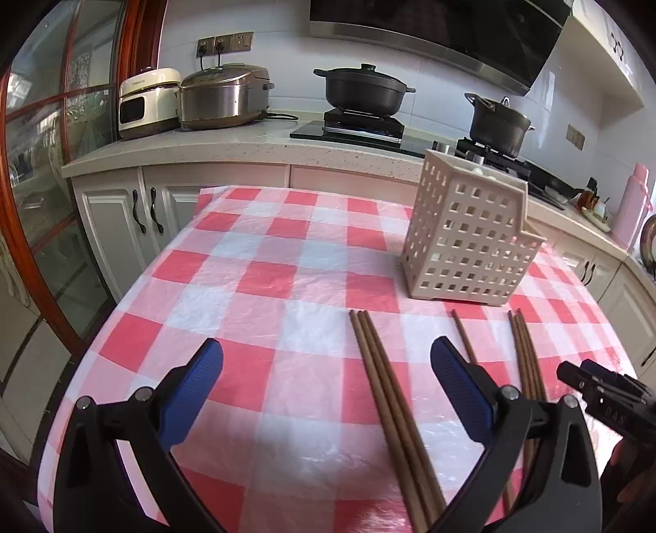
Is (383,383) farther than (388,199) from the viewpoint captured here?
No

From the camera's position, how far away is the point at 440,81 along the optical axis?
739 mm

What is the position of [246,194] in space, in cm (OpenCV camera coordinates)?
(-15.3, -14.4, 45.3)

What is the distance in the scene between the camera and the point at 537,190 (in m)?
0.599

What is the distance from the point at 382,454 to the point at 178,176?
60.9cm

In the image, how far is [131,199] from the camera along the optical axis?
19.88 inches

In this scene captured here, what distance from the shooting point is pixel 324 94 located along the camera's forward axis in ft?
2.730

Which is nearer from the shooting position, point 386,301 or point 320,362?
point 320,362

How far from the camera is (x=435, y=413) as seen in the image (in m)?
0.163

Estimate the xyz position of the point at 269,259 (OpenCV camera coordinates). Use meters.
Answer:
(-0.068, -0.012, 0.297)

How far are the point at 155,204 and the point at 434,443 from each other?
0.705 meters

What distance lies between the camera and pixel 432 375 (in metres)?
0.191

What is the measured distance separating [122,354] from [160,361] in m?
0.045

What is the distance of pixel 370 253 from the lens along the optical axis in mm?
332

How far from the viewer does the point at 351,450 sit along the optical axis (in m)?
0.139

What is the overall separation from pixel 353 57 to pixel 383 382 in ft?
3.479

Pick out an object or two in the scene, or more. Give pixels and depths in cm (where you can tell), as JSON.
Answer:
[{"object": "single chopstick", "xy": [463, 336], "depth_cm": 22.5}, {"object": "pink flask", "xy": [629, 205]}]

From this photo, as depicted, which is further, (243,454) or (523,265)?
(523,265)
